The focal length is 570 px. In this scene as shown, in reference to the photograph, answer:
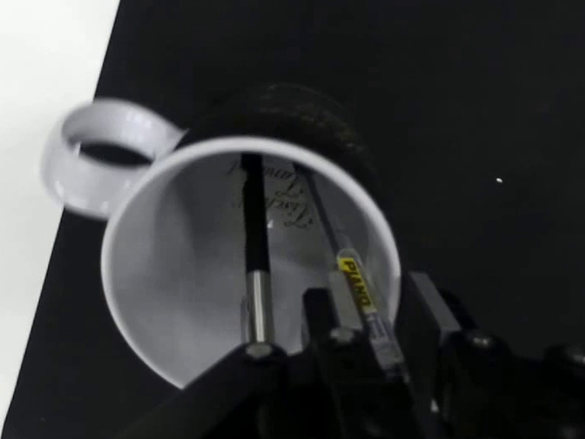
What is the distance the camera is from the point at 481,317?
273mm

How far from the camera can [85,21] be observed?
0.250 metres

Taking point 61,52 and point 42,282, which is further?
point 42,282

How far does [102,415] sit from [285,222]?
0.159 meters

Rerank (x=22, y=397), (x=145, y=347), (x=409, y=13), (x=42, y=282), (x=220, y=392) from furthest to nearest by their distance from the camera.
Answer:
1. (x=22, y=397)
2. (x=42, y=282)
3. (x=409, y=13)
4. (x=145, y=347)
5. (x=220, y=392)

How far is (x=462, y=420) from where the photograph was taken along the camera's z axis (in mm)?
115

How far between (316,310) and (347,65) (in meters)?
0.137

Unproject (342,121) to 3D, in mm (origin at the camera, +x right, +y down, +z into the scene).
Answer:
(20, -40, 239)

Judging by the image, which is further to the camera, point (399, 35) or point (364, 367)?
point (399, 35)

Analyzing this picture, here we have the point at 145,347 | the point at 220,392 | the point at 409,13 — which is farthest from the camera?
the point at 409,13

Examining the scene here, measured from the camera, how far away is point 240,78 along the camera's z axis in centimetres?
25.0

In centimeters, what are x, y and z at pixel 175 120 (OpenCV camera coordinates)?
(-5.3, -4.5, 25.9)

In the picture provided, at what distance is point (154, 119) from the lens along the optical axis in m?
0.258

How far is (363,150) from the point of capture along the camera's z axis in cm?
23.9

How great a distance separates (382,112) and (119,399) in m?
0.206

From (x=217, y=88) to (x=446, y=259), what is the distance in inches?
5.07

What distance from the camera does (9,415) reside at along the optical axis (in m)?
0.324

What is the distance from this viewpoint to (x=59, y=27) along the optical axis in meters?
0.252

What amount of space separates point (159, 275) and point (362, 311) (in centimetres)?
10.8

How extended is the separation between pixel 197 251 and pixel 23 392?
156 millimetres

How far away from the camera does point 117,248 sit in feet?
0.621

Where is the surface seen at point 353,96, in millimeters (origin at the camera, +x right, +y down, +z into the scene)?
(26, -52, 248)

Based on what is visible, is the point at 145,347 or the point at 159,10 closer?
the point at 145,347
